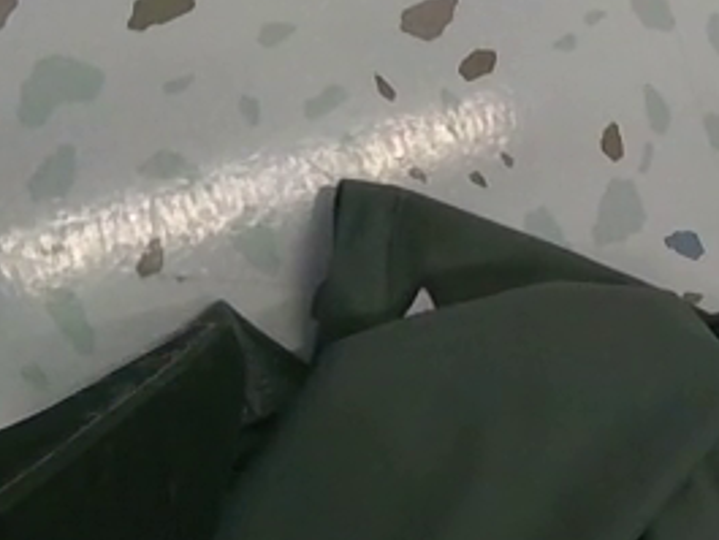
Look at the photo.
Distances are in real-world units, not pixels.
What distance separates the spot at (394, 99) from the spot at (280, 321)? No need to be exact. 7 centimetres
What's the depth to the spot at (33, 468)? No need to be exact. 10 centimetres
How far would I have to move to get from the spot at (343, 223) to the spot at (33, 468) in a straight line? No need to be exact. 19 centimetres
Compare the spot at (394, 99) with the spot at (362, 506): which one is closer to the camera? the spot at (362, 506)
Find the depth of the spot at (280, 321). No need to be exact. 30 centimetres
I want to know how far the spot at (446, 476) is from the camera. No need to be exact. 27 centimetres
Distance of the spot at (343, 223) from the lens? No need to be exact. 29 centimetres
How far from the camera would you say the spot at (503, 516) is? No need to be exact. 27 centimetres
